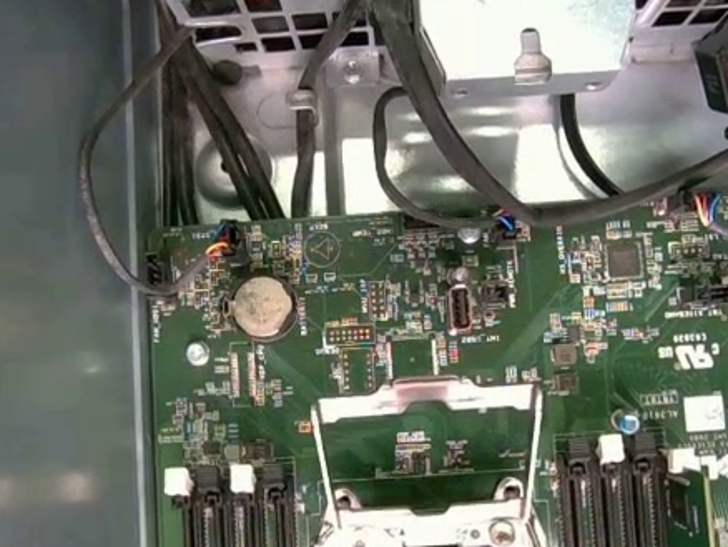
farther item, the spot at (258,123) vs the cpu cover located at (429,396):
The spot at (258,123)
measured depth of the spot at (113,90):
0.220 m
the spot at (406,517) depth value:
0.204 m
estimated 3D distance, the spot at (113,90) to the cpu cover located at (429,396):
0.144 m
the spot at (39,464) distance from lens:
0.158 m
